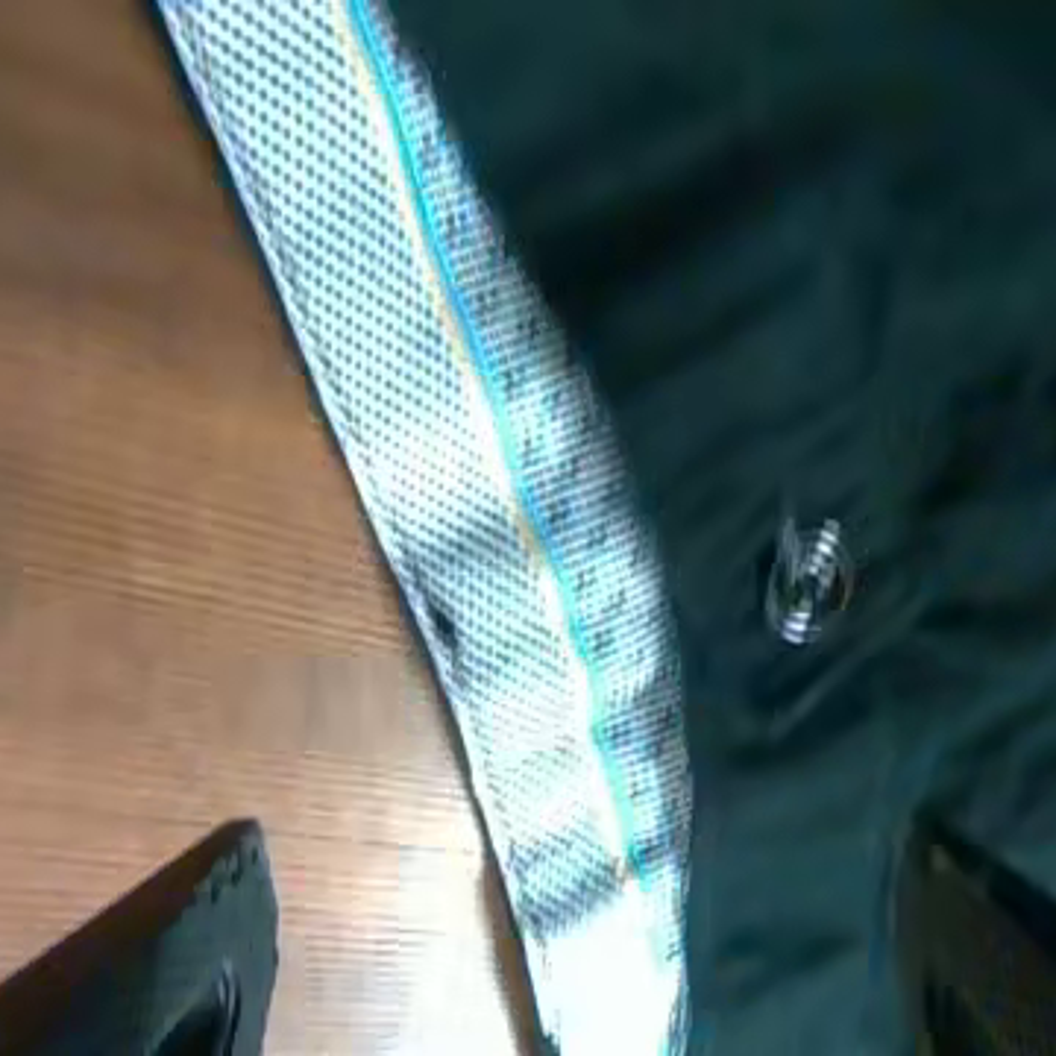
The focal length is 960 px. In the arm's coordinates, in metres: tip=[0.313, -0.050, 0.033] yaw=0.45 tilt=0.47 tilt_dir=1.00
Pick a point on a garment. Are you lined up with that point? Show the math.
Garment: at (1034, 280)
Going straight down, the gripper lands at: (456, 698)
Gap right in the picture ≈ 0.104 m
Gap up in the picture ≈ 0.061 m
Picture right, in the arm's axes = (cos(yaw), sin(yaw)) = (cos(0.45), sin(0.45)) = (0.900, 0.435)
Picture up, in the arm's axes = (-sin(yaw), cos(yaw)) = (-0.435, 0.900)
Move = gap right × picture right + gap up × picture up = 0.104 × (0.900, 0.435) + 0.061 × (-0.435, 0.900) = (0.067, 0.100) m
New position = tip + move = (0.313, -0.050) + (0.067, 0.100) = (0.380, 0.050) m
Length of the move = √(0.067² + 0.100²) = 0.120 m
Lined up (within 0.02 m)? 0.120 ≥ 0.02, so no
